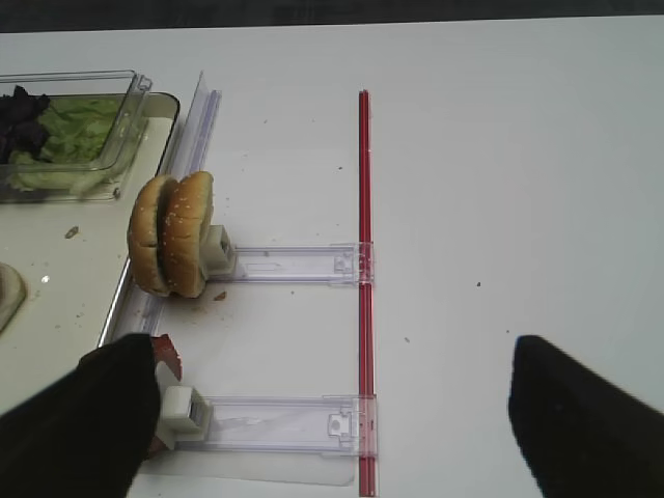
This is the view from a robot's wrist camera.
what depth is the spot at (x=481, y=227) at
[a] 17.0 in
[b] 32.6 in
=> [a]
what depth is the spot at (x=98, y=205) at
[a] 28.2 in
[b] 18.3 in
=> [b]
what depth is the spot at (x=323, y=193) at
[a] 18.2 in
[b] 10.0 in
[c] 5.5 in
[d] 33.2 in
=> [a]
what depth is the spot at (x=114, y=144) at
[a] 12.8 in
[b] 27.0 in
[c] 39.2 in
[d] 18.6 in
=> [d]
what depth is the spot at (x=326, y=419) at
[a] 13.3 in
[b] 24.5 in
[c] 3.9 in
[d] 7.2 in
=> [a]
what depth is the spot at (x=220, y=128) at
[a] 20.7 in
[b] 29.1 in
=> [a]
